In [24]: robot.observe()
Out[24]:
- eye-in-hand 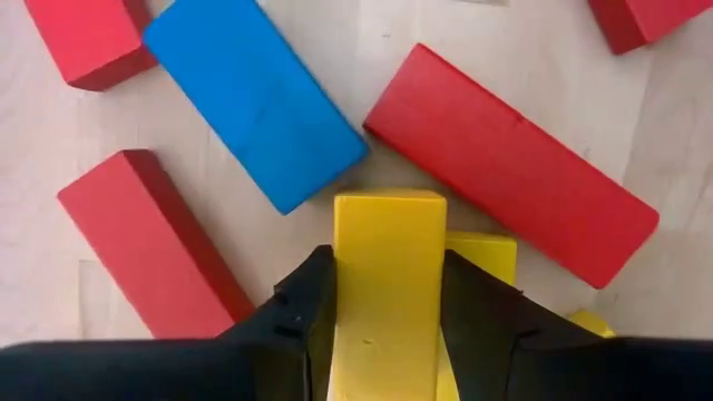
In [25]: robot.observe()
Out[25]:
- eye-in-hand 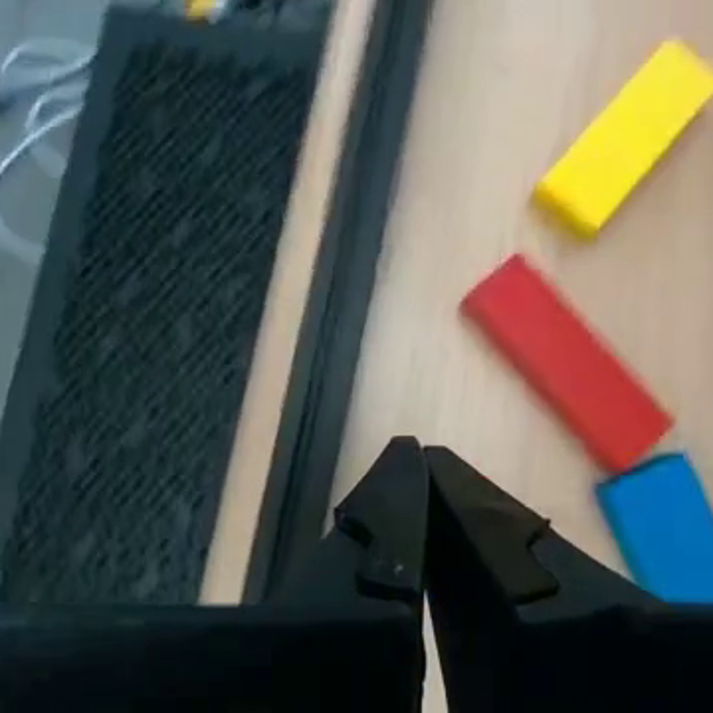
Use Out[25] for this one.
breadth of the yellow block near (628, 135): 2.6 cm
